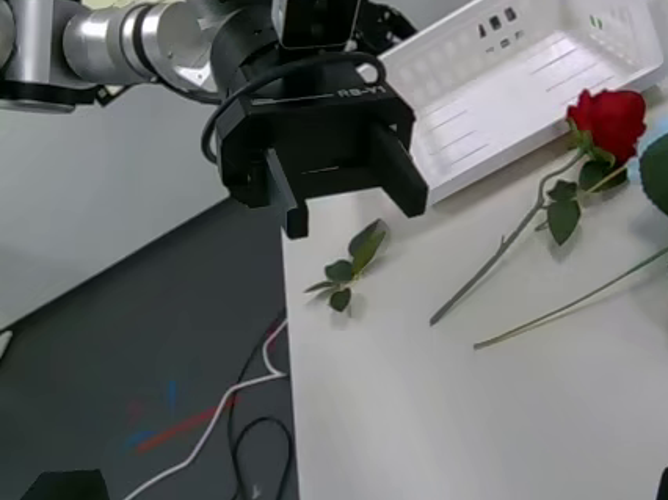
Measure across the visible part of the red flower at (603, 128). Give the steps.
Real span: about 6.8 cm
Opposite edges: (576, 128), (645, 128)
Span in the image = 645 - 576 = 69 px
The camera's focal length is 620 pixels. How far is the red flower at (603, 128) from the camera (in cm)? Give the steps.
Distance from the camera = focal length * real span / span in the image = 620 * 6.8 / 69 = 61.1 cm
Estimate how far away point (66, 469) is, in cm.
195.1
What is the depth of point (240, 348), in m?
1.979
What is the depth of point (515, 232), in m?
0.660
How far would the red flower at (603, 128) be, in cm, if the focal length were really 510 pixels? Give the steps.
Distance from the camera = focal length * real span / span in the image = 510 * 6.8 / 69 = 50.3 cm
